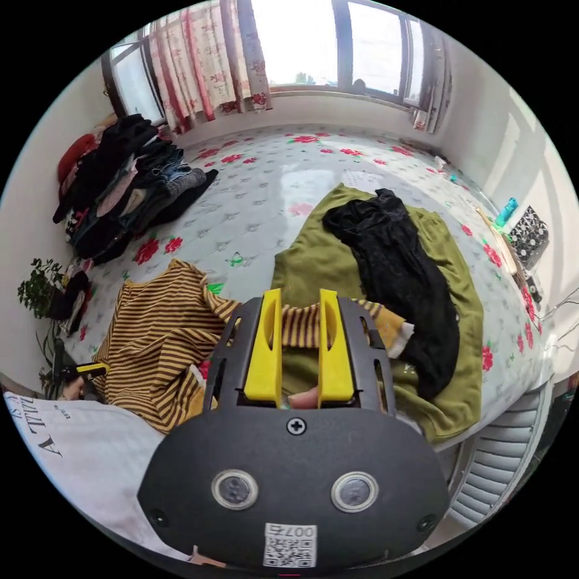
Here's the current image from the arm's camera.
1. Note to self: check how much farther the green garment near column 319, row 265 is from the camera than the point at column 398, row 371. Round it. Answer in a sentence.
The front-to-back separation from the point at column 398, row 371 back to the green garment near column 319, row 265 is 5 inches.
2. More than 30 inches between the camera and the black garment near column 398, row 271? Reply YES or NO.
NO.
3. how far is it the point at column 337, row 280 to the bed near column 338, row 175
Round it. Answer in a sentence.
The real-world distance between the point at column 337, row 280 and the bed near column 338, row 175 is approximately 26 inches.
